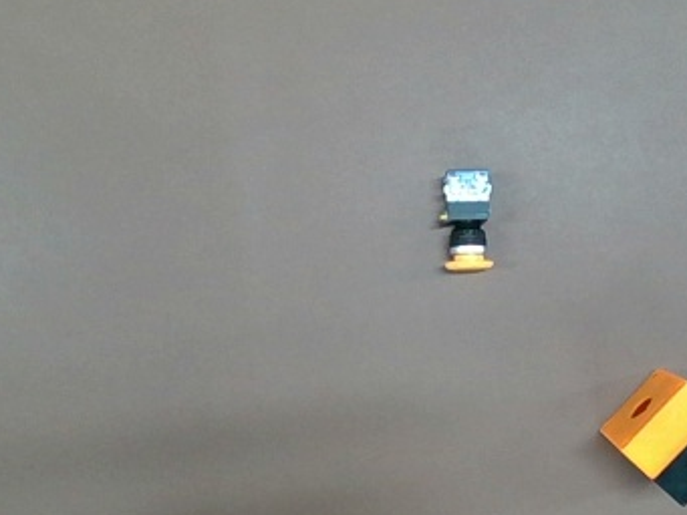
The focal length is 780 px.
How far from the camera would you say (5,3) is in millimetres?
672

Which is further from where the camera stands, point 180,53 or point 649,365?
point 180,53

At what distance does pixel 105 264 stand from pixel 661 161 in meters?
0.46

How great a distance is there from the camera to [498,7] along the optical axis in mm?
631

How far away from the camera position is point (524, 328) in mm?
629

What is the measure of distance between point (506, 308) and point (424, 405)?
0.10m

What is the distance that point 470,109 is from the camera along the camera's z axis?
2.078 feet

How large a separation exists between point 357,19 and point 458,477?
0.38 m

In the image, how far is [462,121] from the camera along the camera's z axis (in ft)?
2.08

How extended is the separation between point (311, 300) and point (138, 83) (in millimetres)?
225

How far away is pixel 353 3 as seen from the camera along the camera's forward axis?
0.64 meters

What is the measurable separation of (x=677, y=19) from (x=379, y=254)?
301 millimetres

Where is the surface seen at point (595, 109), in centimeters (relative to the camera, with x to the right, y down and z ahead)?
(20.2, -11.8, 62.3)

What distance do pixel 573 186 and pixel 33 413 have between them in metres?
0.49

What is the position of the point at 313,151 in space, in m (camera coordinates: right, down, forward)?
(-0.023, -0.084, 0.646)

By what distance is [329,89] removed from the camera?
64.5 centimetres

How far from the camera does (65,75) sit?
668 mm

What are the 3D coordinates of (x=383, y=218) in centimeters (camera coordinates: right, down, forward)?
(3.4, -3.1, 64.1)

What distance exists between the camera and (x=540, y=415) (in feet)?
2.06
